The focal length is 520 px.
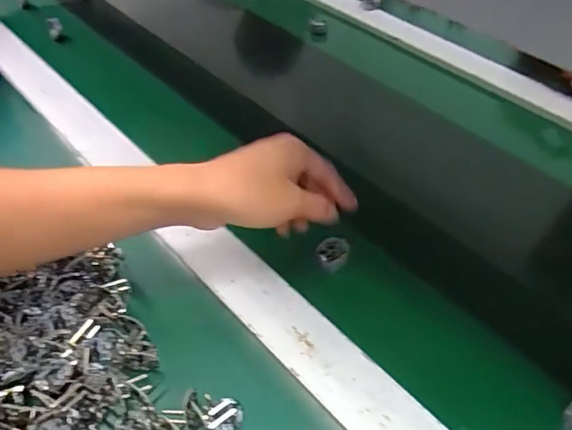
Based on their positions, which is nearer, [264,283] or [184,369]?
[184,369]

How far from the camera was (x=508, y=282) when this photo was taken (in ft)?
3.148

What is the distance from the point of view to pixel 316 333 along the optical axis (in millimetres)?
382

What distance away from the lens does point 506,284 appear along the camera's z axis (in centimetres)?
96.2

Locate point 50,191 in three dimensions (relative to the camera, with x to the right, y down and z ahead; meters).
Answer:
(-0.146, -0.014, 0.340)

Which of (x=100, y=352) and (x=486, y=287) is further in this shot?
(x=486, y=287)

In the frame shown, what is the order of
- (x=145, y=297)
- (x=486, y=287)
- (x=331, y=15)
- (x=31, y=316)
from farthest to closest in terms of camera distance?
(x=486, y=287)
(x=331, y=15)
(x=145, y=297)
(x=31, y=316)

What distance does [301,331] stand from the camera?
38.4cm

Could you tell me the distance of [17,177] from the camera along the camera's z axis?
0.338 m

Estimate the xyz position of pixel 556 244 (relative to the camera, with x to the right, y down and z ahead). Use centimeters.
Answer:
(49.5, 5.4, 90.3)

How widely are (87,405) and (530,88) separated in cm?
62.8

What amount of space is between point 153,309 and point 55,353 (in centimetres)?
7.7

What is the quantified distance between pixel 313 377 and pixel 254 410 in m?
0.046

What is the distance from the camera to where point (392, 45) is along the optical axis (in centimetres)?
74.6

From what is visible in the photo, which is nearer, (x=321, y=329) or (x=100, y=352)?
(x=100, y=352)

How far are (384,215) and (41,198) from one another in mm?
722

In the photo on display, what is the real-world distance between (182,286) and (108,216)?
9.1cm

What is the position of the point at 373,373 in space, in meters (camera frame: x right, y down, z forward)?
(0.062, 0.112, 0.355)

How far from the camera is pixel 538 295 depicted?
0.935 m

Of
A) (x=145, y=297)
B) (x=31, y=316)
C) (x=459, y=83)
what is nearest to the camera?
(x=31, y=316)

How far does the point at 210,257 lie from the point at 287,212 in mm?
97

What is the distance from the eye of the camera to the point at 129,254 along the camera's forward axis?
445mm

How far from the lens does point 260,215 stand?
1.246ft
